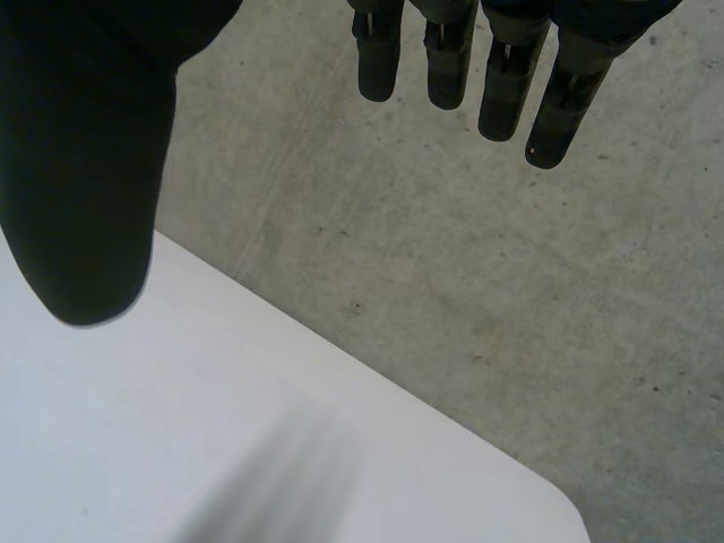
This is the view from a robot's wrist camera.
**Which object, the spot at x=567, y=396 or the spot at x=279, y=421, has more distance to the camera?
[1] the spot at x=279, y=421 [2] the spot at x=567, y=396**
[2]

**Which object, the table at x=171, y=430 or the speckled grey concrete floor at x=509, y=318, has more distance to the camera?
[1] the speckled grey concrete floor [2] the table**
[1]

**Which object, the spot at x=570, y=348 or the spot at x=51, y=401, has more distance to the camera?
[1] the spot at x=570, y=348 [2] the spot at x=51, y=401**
[1]

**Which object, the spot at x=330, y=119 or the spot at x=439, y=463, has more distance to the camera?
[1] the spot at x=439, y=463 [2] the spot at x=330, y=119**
[2]

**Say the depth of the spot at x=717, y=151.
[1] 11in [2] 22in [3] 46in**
[2]

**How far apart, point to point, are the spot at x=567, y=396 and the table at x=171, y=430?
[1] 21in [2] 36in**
[1]

